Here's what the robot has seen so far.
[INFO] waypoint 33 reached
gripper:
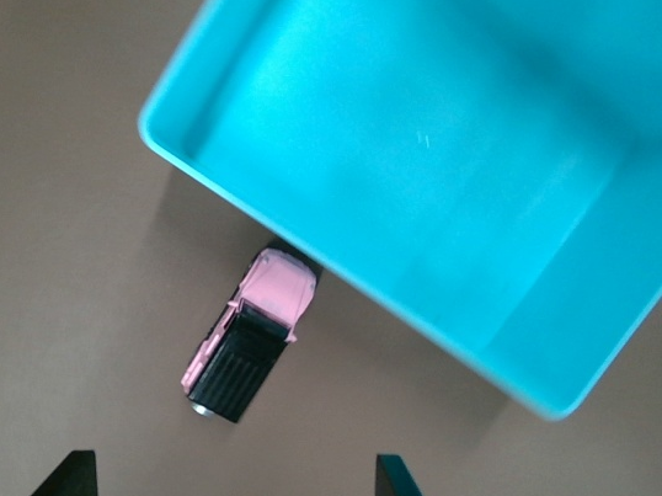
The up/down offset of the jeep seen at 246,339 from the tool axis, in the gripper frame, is 0.005 m up.
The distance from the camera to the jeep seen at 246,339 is 0.338 m.
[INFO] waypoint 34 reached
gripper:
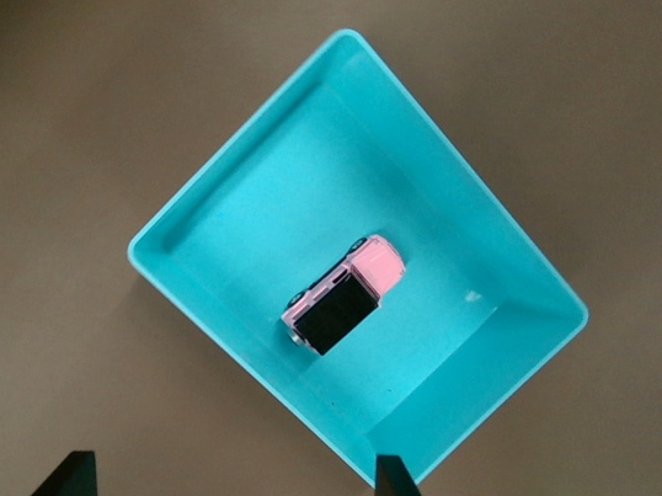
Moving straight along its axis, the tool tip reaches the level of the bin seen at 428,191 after 0.313 m.
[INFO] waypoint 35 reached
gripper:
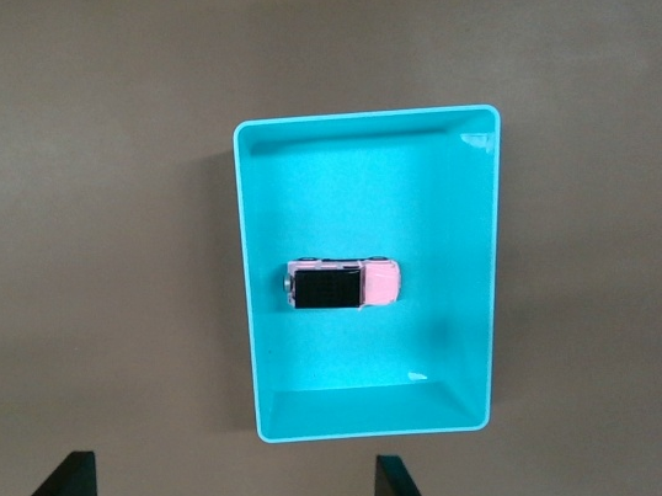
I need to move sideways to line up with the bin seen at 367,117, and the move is 0.101 m to the right.
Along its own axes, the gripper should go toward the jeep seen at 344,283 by 0.093 m to the right and 0.025 m up.
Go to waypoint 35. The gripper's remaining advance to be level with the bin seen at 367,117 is 0.292 m.
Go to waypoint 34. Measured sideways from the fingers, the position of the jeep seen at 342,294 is 0.079 m to the right.
